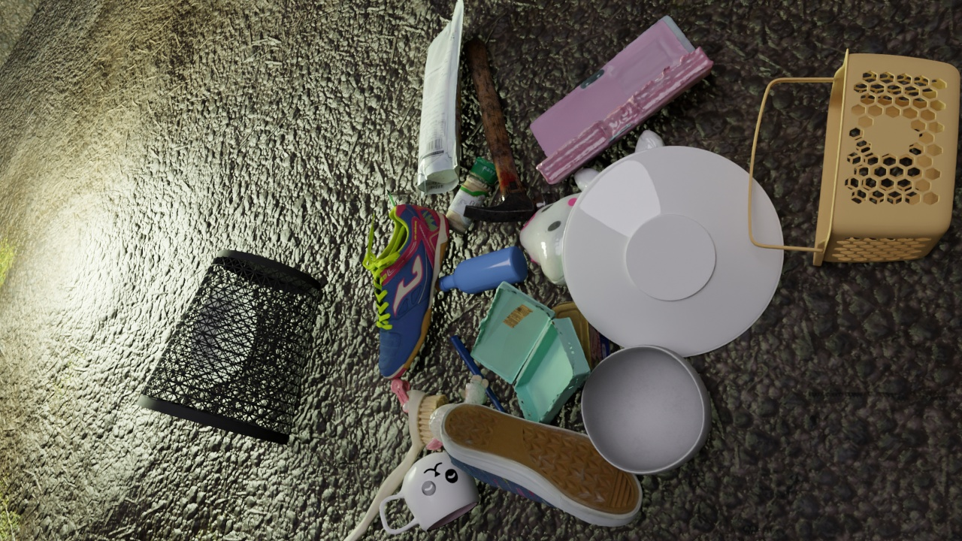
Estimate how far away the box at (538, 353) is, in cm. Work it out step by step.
Edge pixels: (479, 326), (582, 385)
Real size ≈ 13.4 cm
Size in pixels = √((582 - 479)² + (385 - 326)²) = 119 px
Focal length ≈ 690 px
Depth = focal length · real size / size in pixels = 690 · 13.4 / 119 = 77.7 cm
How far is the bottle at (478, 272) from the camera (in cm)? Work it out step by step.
Edge pixels: (438, 284), (526, 262)
Real size ≈ 12.1 cm
Size in pixels = √((526 - 438)² + (284 - 262)²) = 91 px
Depth = focal length · real size / size in pixels = 690 · 12.1 / 91 = 91.7 cm
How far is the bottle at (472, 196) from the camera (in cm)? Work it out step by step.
Edge pixels: (492, 162), (452, 228)
Real size ≈ 10.8 cm
Size in pixels = √((492 - 452)² + (228 - 162)²) = 77 px
Depth = focal length · real size / size in pixels = 690 · 10.8 / 77 = 96.8 cm
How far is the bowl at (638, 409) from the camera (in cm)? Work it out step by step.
Edge pixels: (580, 408), (710, 408)
Real size ≈ 13.8 cm
Size in pixels = 710 - 580 = 130 px
Depth = focal length · real size / size in pixels = 690 · 13.8 / 130 = 73.2 cm
